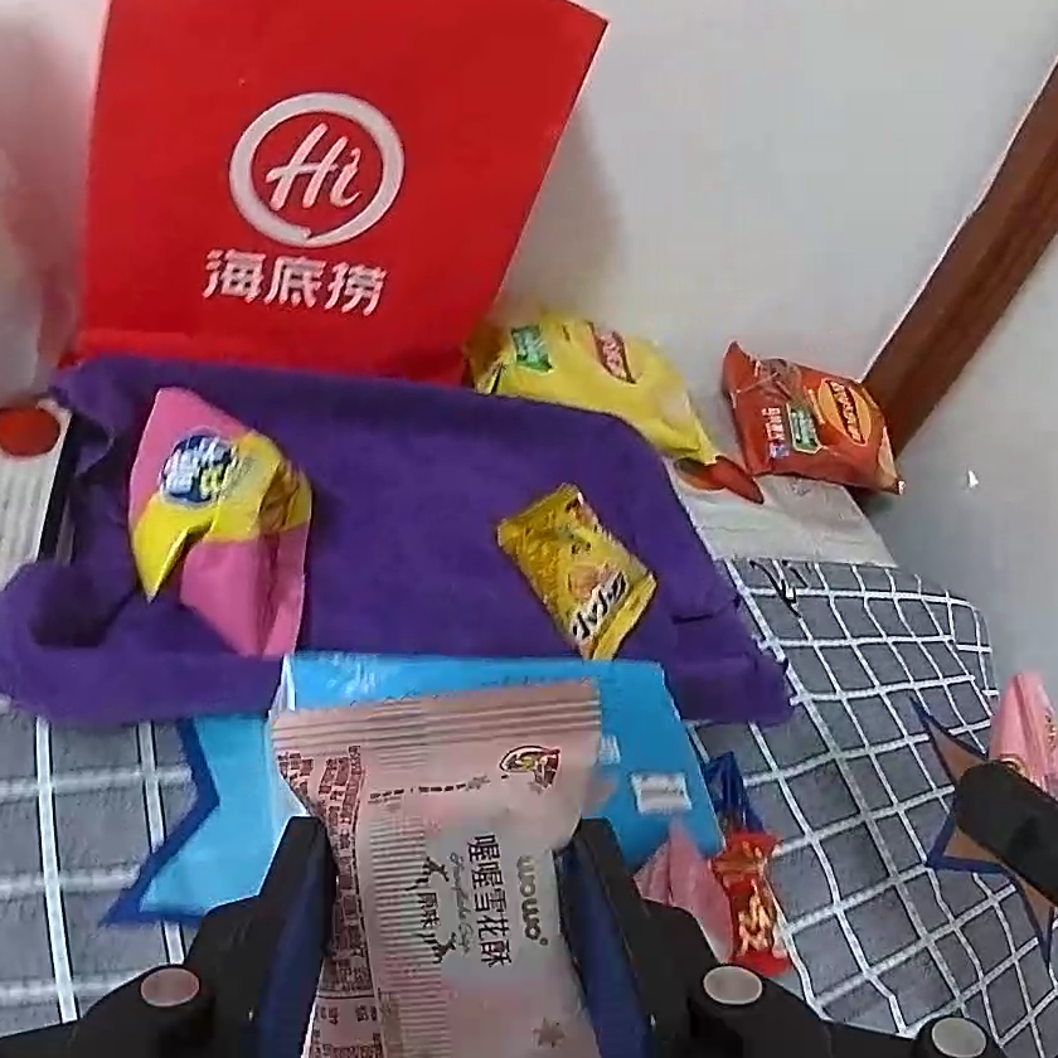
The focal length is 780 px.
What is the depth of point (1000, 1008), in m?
0.308
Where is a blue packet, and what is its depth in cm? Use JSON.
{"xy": [236, 828], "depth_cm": 27.6}
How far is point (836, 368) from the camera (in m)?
0.644
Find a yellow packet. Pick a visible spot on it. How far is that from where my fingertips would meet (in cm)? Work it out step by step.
Where the fingertips would meet: pixel (444, 844), depth: about 13.1 cm
Yellow packet: pixel (576, 576), depth: about 36.3 cm
Forward = object depth - fingertip depth = 36.3 - 13.1 = 23.2 cm
Right of the fingertips: about 6.2 cm
Down from the fingertips: about -6.6 cm
Total distance = sqrt(forward^2 + right^2 + down^2) = sqrt(23.2^2 + 6.2^2 + (-6.6)^2) = 24.9 cm
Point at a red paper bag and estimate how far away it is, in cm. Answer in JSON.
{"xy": [336, 160], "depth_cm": 32.0}
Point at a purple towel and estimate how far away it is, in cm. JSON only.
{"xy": [412, 513], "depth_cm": 40.9}
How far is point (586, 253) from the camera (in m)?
0.507
